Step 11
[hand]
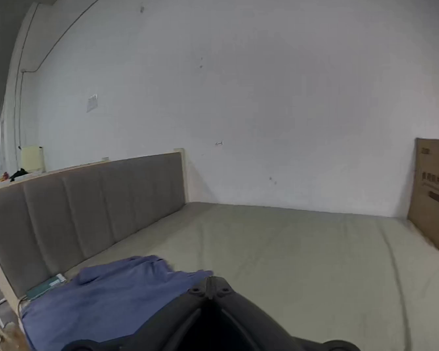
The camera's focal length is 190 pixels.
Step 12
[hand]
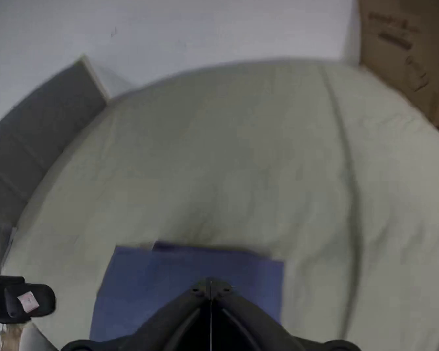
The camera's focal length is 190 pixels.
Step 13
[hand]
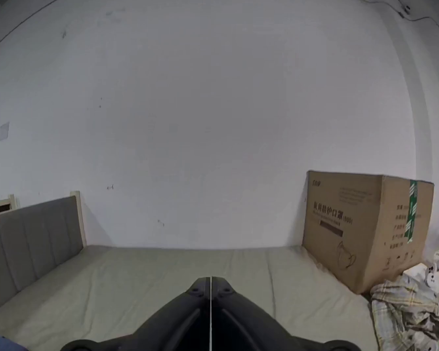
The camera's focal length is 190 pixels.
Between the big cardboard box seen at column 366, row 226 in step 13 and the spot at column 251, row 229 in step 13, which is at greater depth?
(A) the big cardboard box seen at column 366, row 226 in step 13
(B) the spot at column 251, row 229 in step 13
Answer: B
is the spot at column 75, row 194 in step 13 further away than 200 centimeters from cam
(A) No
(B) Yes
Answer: A
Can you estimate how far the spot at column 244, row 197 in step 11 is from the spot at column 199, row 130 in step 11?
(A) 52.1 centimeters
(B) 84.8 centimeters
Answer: A
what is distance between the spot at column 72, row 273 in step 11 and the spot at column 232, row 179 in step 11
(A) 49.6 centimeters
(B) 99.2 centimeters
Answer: B
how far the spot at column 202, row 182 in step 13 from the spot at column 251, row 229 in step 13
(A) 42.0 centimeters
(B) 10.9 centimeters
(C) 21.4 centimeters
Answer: A
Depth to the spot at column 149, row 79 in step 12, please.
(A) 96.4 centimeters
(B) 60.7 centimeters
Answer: A
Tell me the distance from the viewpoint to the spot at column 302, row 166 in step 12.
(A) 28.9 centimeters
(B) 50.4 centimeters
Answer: A
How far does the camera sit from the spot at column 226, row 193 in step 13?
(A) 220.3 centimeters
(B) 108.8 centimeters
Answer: B
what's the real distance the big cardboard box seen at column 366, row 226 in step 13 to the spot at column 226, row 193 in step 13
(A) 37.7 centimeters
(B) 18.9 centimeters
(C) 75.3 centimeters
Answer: C
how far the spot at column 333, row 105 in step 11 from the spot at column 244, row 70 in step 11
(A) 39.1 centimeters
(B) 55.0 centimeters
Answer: B
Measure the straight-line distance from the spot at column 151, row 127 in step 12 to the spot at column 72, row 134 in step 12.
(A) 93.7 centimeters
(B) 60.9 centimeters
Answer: B
